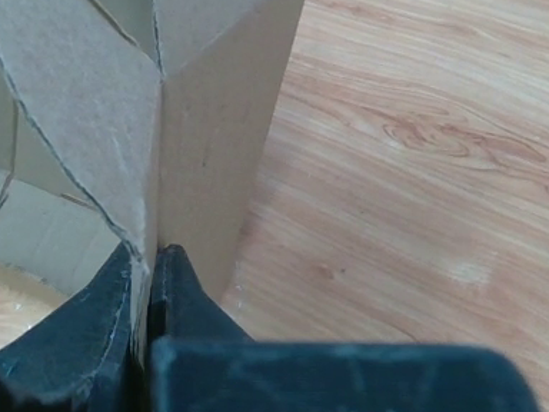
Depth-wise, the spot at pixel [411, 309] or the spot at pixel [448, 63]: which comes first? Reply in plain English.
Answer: Weighing the spot at pixel [411, 309] against the spot at pixel [448, 63] for camera distance, the nearer is the spot at pixel [411, 309].
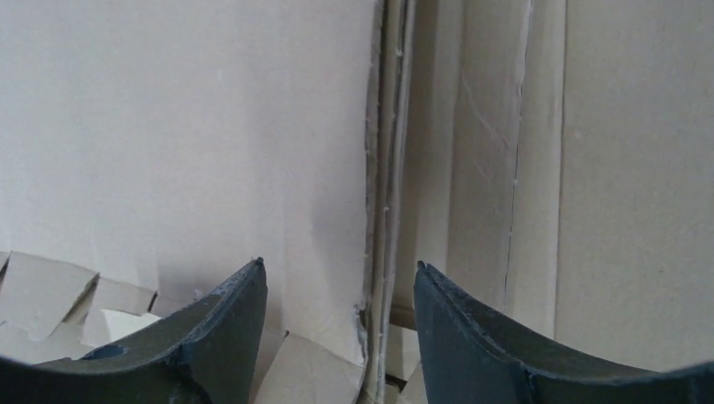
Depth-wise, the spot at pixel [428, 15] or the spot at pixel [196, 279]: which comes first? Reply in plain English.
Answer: Weighing the spot at pixel [428, 15] against the spot at pixel [196, 279] for camera distance, the nearer is the spot at pixel [428, 15].
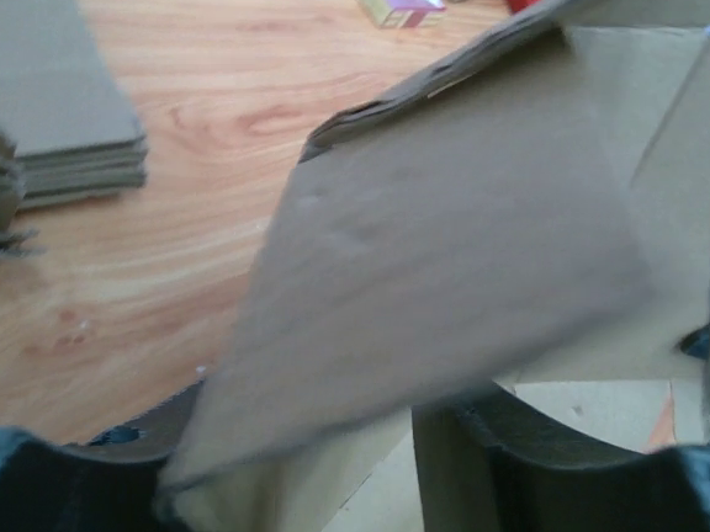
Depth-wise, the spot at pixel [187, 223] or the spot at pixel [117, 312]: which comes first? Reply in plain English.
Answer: Weighing the spot at pixel [187, 223] against the spot at pixel [117, 312] for camera distance, the nearer is the spot at pixel [117, 312].
